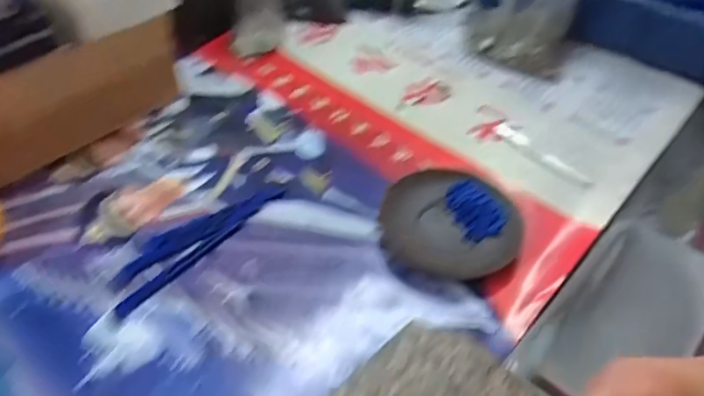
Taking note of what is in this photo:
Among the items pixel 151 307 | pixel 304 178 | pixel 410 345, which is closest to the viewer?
pixel 410 345

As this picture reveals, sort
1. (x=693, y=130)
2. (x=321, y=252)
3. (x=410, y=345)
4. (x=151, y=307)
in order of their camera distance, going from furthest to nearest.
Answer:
(x=693, y=130)
(x=321, y=252)
(x=151, y=307)
(x=410, y=345)

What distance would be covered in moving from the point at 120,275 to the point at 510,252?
0.302m

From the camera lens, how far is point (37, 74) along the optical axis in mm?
427

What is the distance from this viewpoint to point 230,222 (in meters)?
0.447

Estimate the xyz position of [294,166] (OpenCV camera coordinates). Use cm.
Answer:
(-5.3, -2.9, 49.8)

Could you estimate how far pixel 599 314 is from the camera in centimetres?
40.2

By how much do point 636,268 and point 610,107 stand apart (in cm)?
22.3

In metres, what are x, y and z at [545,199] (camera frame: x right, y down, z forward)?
(0.177, 0.001, 0.494)

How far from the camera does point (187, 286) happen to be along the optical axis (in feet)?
1.339

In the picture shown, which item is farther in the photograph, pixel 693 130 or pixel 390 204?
pixel 693 130

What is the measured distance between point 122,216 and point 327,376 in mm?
222

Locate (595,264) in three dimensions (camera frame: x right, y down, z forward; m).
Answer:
(0.192, 0.052, 0.426)

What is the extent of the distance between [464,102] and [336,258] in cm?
25.0

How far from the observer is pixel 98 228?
0.443 metres

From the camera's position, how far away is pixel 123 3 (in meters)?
0.451

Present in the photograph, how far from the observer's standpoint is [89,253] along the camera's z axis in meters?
0.425

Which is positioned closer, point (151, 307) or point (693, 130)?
point (151, 307)

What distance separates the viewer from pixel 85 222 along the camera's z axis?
446mm

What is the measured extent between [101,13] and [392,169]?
0.937ft

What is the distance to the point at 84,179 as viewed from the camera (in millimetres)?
480

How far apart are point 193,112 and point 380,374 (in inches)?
13.83

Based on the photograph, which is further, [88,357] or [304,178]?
[304,178]
